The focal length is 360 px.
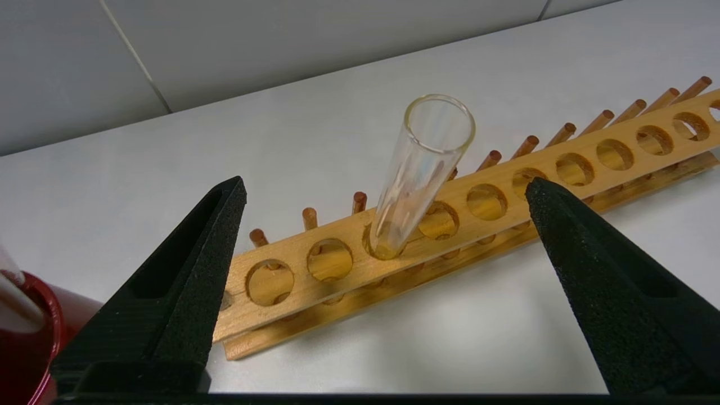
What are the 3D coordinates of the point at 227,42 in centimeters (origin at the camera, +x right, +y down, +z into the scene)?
(-10.7, -13.0, 29.8)

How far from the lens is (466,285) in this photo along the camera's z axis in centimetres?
26.1

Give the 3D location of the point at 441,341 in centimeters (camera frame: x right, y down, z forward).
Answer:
(5.7, 9.5, 24.3)

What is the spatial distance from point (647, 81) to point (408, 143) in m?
0.403

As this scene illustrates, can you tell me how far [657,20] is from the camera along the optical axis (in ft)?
1.331

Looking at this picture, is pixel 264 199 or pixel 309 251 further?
pixel 264 199

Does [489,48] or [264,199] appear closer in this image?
[264,199]

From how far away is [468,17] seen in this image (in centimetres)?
36.8

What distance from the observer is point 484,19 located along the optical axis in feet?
1.242

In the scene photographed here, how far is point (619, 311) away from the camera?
7.8 cm

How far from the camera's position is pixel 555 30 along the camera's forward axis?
1.292 ft

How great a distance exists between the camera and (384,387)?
0.752 feet

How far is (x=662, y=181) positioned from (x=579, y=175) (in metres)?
0.142

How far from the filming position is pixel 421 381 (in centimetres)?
23.2

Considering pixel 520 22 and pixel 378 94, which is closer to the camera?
pixel 378 94

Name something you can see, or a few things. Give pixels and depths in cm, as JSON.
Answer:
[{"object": "yellow tube", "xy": [419, 169], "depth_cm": 9.6}]

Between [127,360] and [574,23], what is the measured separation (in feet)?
1.623

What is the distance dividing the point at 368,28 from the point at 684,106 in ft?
0.806
